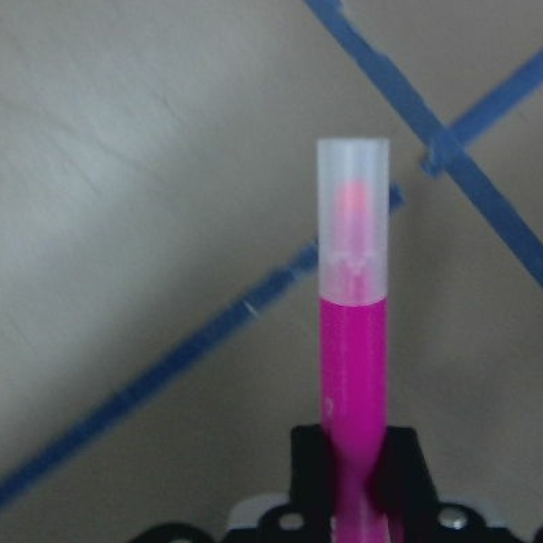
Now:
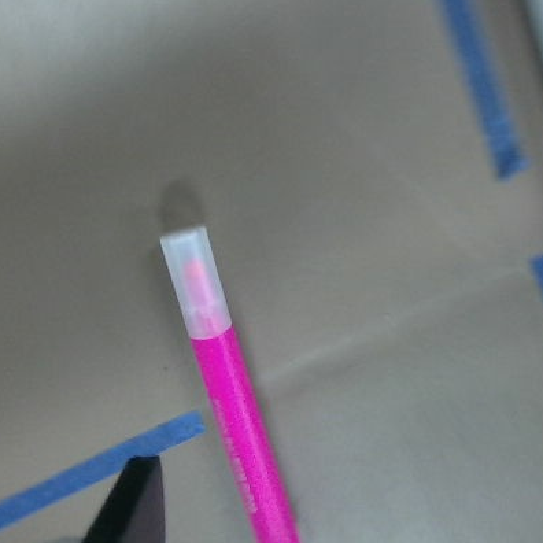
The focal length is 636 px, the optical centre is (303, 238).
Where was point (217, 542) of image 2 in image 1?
out of view
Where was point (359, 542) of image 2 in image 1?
out of view
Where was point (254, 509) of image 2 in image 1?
out of view
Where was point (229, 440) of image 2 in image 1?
out of view
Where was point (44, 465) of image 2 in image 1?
out of view
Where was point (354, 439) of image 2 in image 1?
out of view
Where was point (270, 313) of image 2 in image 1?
out of view
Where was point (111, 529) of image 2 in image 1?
on the gripper
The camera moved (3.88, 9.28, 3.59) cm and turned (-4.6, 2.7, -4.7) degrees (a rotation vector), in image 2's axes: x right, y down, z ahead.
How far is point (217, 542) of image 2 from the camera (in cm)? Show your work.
Match in image 1: out of view, so can't triangulate
Estimated depth ~ 25.0 cm
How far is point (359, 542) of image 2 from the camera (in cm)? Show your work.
Match in image 1: out of view, so can't triangulate
Estimated depth ~ 25.4 cm
